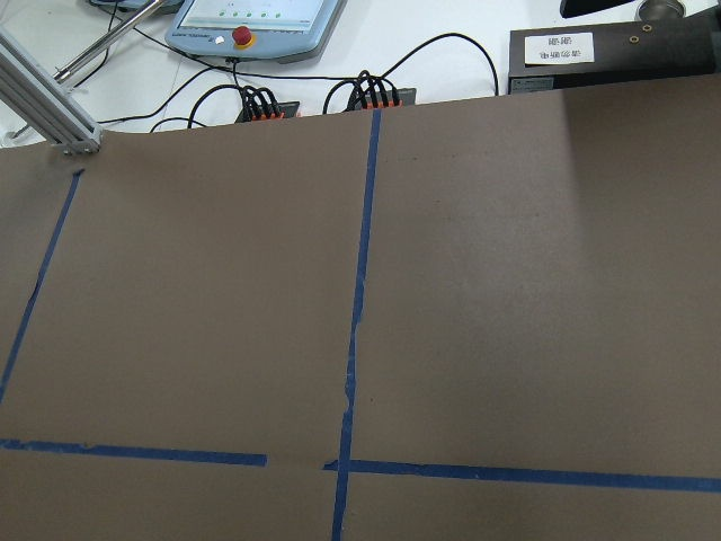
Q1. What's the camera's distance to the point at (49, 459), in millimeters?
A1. It's roughly 521 millimeters from the lens.

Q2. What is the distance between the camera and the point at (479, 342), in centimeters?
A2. Approximately 47.4 centimeters.

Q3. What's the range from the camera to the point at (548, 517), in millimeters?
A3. The point at (548, 517) sits about 402 millimeters away.

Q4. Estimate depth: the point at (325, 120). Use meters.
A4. Roughly 0.634 meters.

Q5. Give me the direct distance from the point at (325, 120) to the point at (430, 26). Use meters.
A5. It's about 0.300 meters.

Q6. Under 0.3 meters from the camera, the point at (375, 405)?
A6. No

